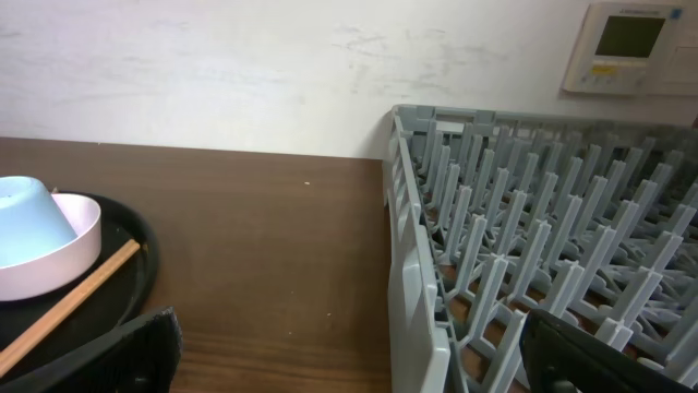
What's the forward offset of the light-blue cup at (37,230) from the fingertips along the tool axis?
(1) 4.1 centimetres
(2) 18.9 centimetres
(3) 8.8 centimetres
2
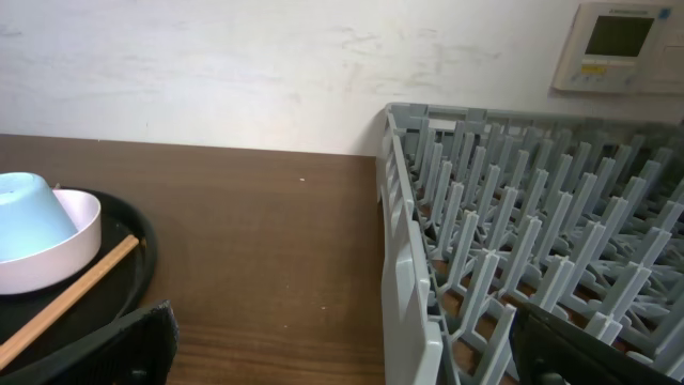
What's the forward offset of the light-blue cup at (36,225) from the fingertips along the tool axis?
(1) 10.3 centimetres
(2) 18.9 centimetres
2
